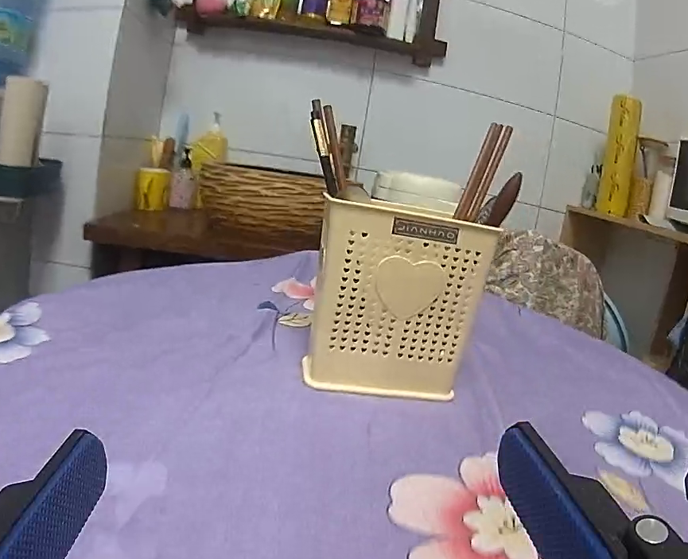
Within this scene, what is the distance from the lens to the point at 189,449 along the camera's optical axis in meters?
0.277

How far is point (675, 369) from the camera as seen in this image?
2.689 feet

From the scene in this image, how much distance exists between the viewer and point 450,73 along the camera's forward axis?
4.390 ft

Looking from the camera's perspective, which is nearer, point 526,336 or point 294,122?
point 526,336

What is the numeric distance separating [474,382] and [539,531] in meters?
0.385

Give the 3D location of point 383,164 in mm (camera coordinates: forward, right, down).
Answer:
(1391, 118, -331)

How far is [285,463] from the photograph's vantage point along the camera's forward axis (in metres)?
0.286

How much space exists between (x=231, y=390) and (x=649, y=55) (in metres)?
1.647

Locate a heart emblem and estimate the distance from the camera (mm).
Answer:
[409,282], 376 mm

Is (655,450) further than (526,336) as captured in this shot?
No

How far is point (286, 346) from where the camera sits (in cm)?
46.5

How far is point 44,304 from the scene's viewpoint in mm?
422

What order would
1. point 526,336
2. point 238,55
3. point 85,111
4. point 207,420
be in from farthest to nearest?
1. point 238,55
2. point 85,111
3. point 526,336
4. point 207,420

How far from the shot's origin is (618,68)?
135.9 centimetres

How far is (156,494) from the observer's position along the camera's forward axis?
23.0 cm

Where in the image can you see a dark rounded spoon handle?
(504, 196)

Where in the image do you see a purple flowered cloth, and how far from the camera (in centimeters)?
(222, 458), 27.7 centimeters

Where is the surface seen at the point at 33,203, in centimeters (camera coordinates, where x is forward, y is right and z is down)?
(94.5, -70.3, -18.0)

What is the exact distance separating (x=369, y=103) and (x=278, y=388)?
3.737 feet

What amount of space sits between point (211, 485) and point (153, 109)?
122.8 cm
